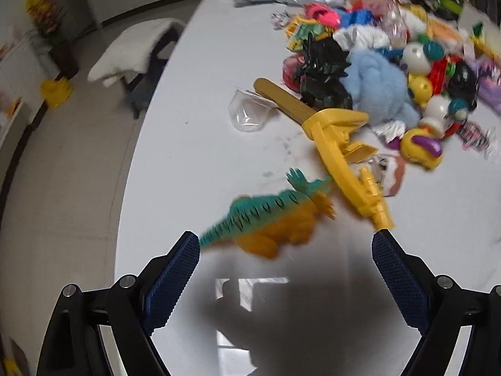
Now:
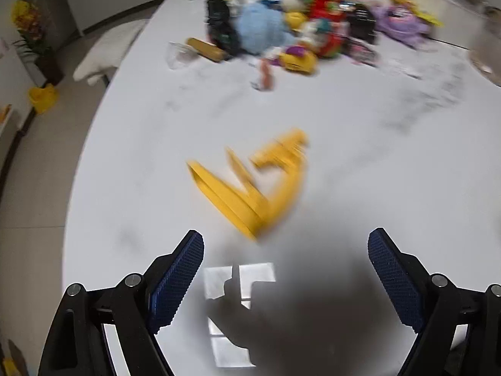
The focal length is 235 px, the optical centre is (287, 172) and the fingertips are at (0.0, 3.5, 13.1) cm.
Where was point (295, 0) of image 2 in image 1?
[423, 60]
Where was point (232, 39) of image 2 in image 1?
[338, 104]
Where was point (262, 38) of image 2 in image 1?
[381, 110]
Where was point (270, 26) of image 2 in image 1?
[393, 95]
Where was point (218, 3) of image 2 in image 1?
[334, 48]
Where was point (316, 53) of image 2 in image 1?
[439, 140]
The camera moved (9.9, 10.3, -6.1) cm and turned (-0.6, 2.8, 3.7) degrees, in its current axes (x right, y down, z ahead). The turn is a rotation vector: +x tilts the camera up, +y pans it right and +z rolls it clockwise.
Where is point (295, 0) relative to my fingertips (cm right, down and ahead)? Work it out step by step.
Same point in image 1: (423, 60)
Lens distortion: too large to triangulate
Depth: about 22.9 cm
Right of the camera: about 1.0 cm
Down from the camera: about -20.8 cm
Offset = (right, down, depth) - fingertips = (1.0, -20.8, 22.9) - (0.0, 3.5, 13.1) = (1.0, -24.3, 9.8) cm
Is that point where the fingertips would close? no
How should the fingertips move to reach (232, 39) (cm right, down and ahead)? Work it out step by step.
Same point in image 1: (338, 104)
Lens distortion: too large to triangulate
Depth: about 25.4 cm
Right of the camera: about -6.8 cm
Down from the camera: about -16.5 cm
Offset = (right, down, depth) - fingertips = (-6.8, -16.5, 25.4) - (0.0, 3.5, 13.1) = (-6.8, -20.0, 12.3) cm
Is that point where the fingertips would close? no
